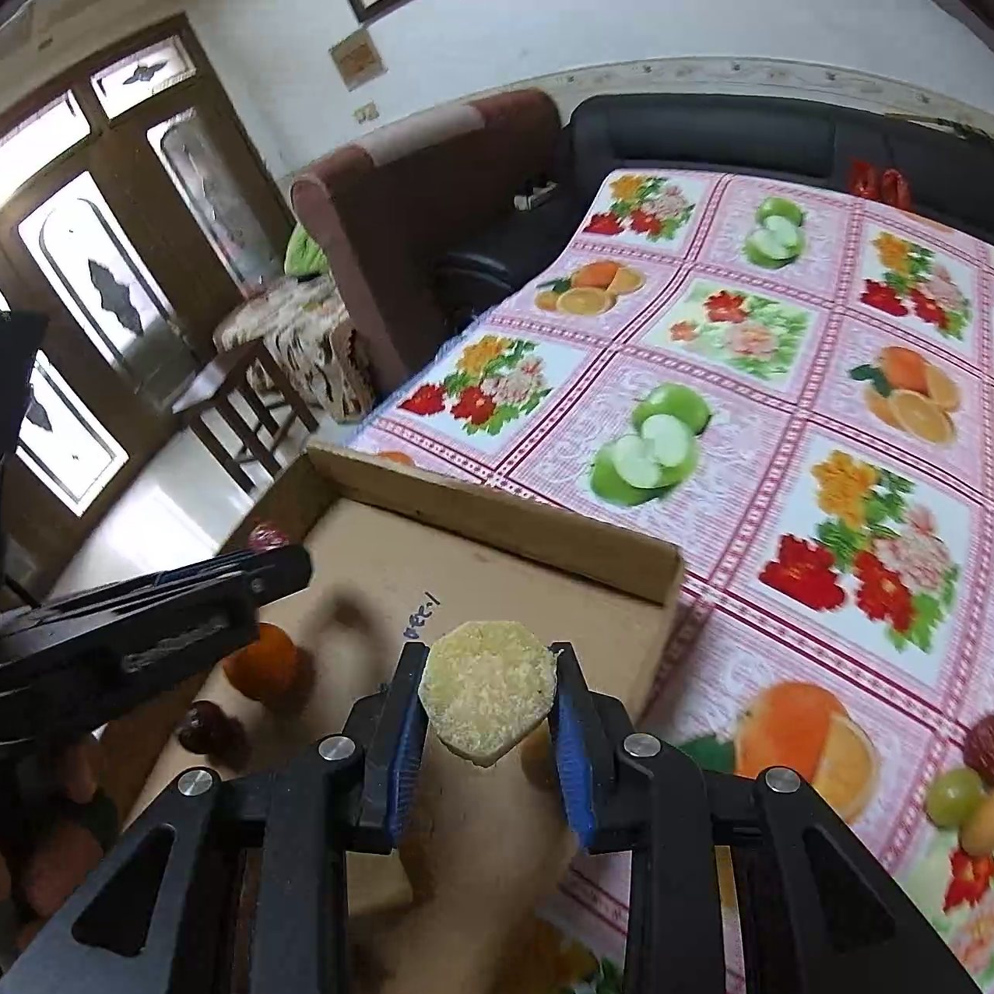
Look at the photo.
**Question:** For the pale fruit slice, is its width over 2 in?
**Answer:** No

